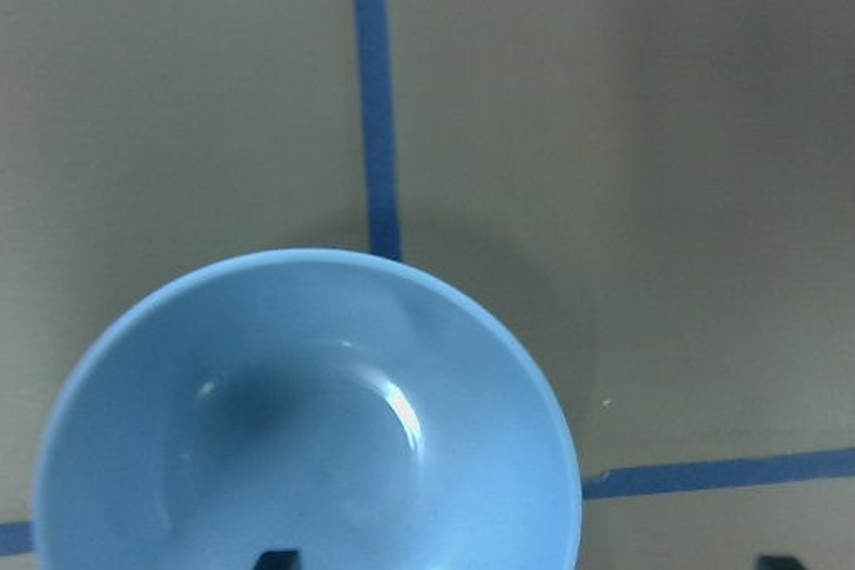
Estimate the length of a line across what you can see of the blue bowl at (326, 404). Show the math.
Physical span ≈ 13.7 cm
Edge pixels: (44, 440), (578, 528)
Span in pixels = √((578 − 44)² + (528 − 440)²) = 541 px
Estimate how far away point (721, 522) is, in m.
0.27
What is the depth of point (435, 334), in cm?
22.5
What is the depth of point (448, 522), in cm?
24.6
